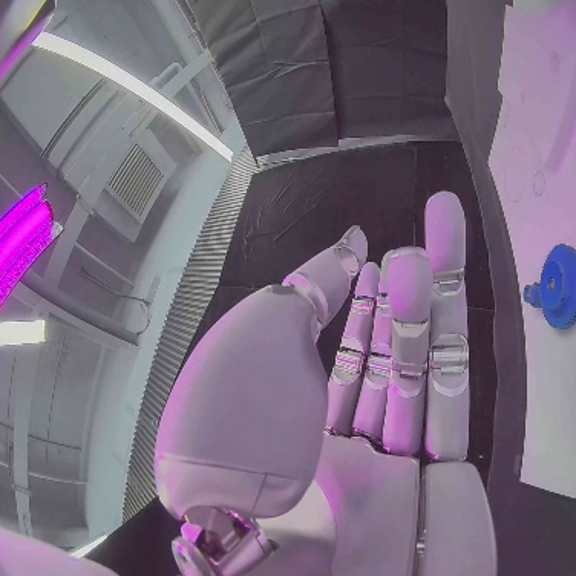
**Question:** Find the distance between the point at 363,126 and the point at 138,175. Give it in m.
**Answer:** 1.860 meters

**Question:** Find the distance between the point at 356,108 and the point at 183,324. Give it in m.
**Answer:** 1.499 meters

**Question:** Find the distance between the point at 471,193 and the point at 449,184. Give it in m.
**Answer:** 0.120 meters

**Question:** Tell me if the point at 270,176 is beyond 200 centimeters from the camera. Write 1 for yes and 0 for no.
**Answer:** 0

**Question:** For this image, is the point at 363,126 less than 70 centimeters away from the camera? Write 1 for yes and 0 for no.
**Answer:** 0

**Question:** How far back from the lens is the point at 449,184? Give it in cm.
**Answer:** 81.1 centimeters

